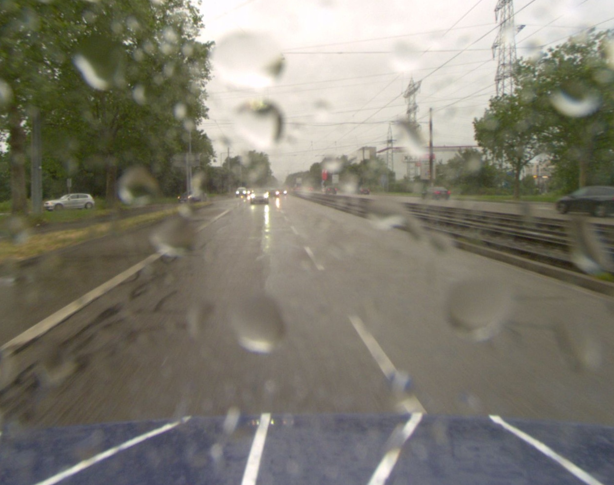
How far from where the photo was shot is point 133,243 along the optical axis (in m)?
13.3

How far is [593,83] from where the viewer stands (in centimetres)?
3402

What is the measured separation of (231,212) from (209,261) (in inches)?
734

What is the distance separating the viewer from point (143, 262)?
9879 millimetres

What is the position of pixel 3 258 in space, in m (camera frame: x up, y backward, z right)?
(-0.36, -9.75, -6.98)

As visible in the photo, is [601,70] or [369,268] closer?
[369,268]

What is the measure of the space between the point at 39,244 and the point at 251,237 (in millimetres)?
6198

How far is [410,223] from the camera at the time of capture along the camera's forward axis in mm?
20350

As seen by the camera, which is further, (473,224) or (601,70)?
(601,70)

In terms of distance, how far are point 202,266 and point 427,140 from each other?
184 ft

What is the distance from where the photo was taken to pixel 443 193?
5014 centimetres

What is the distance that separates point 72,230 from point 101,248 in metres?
5.74

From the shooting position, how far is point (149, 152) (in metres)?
26.8

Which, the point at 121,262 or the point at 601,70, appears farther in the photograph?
the point at 601,70

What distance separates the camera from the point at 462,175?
81020mm

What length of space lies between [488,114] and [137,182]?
42522 mm

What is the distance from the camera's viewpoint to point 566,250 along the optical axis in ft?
39.1

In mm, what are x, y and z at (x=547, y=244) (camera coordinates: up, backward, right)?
(5, -12754, 6363)

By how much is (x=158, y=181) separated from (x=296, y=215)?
42.2 metres

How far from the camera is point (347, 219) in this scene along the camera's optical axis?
2094 centimetres

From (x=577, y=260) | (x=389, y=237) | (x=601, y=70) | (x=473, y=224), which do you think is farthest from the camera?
(x=601, y=70)

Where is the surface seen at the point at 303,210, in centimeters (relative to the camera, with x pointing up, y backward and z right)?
(208, -2832, -35)

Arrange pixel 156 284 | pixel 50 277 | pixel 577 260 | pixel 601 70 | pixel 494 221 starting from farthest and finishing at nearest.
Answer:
pixel 601 70 → pixel 494 221 → pixel 577 260 → pixel 50 277 → pixel 156 284
